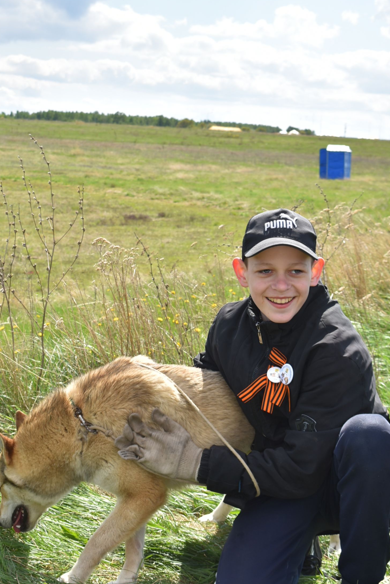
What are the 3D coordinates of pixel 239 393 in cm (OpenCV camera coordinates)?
(24, 54, 319)

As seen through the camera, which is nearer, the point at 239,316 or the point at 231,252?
the point at 239,316

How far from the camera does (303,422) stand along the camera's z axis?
292cm

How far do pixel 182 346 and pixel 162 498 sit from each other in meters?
2.31

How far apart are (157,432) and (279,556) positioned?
86 centimetres

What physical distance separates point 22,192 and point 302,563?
24.2m

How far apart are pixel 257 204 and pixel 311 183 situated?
14.2m

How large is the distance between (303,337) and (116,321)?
2.86m

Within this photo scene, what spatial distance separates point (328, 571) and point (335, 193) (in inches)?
1119

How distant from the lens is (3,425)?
4.87 meters

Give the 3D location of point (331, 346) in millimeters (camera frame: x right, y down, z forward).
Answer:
(664, 265, 2889)

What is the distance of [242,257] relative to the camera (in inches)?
127

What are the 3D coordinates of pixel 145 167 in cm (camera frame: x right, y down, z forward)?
(-370, -922, 4377)

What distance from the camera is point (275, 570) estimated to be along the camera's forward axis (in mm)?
2942

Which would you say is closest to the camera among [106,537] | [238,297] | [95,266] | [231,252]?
[106,537]

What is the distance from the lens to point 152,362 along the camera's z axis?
359cm

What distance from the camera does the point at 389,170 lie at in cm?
5765

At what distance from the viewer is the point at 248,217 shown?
21.2 metres

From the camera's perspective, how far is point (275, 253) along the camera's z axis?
304 cm

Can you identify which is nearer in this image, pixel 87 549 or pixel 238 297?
pixel 87 549

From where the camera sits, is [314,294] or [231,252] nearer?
[314,294]

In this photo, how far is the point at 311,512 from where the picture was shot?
121 inches

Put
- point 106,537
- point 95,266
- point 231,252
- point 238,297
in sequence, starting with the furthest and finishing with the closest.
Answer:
point 231,252, point 238,297, point 95,266, point 106,537
